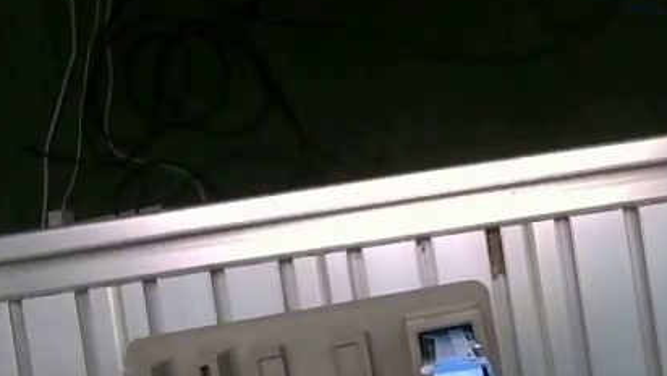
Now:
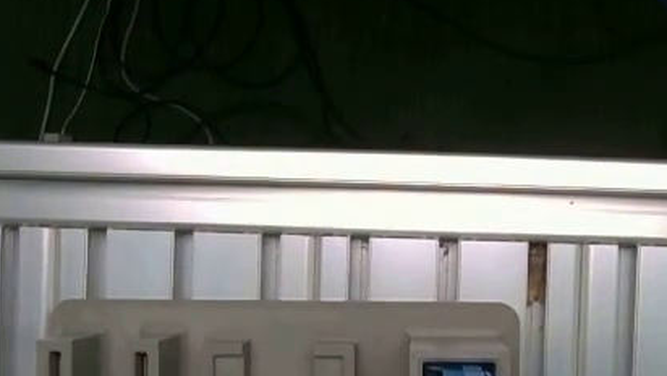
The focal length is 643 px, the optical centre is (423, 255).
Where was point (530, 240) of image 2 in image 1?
[485, 228]
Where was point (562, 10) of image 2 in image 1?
[502, 13]
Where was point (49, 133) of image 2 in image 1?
[51, 210]
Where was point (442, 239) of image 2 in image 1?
[418, 239]
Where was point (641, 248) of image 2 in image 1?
[572, 218]
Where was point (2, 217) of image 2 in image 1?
[73, 285]
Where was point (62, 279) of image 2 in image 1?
[128, 324]
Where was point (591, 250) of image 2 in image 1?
[534, 226]
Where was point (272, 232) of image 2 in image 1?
[285, 258]
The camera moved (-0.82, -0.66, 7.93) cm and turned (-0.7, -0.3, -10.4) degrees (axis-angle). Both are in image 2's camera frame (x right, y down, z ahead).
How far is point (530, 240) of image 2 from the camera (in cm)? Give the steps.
In image 1: (485, 228)
Lens distortion: small
Corrected for the turn = (485, 228) rotated by (0.7, 0.3, 10.4) degrees = (493, 232)
Shift in x = 493 - 530 = -37 px
Pixels from centre = 493 - 423 = 70 px
Depth = (focal length × move right - pixels from centre × move ahead) / shift = (643 × (-0.82) - 70 × 7.93) / (-37) = (-527.26 - 555.1) / (-37) = -1082.36 / (-37) = 29.3 cm
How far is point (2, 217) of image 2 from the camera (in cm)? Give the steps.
In image 1: (73, 285)
Lens distortion: small
Corrected for the turn = (73, 285) rotated by (0.7, 0.3, 10.4) degrees = (78, 214)
Shift in x = 78 - 2 = 76 px
Pixels from centre = 78 - 423 = -345 px
Depth = (focal length × move right - pixels from centre × move ahead) / shift = (643 × (-0.82) - (-345) × 7.93) / 76 = (-527.26 - (-2735.85)) / 76 = 2208.59 / 76 = 29.1 cm
